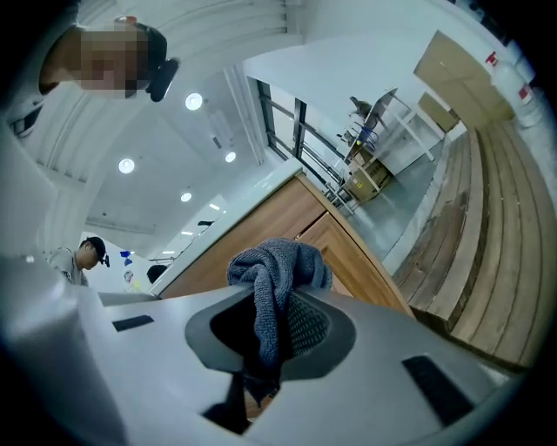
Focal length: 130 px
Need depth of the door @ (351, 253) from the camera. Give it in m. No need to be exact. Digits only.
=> 0.17
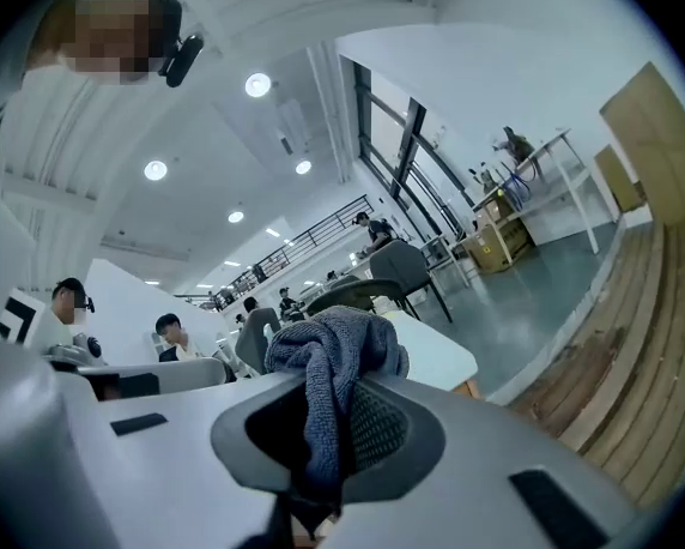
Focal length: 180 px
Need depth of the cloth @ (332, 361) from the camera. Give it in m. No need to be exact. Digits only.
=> 0.09
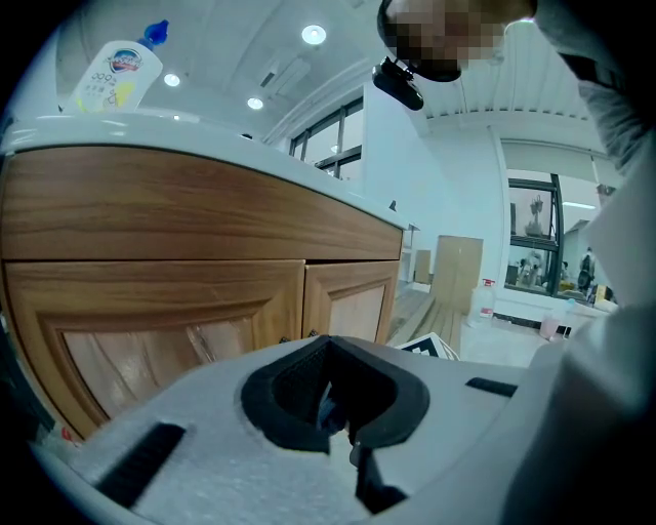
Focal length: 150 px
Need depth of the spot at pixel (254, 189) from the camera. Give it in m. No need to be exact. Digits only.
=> 0.11
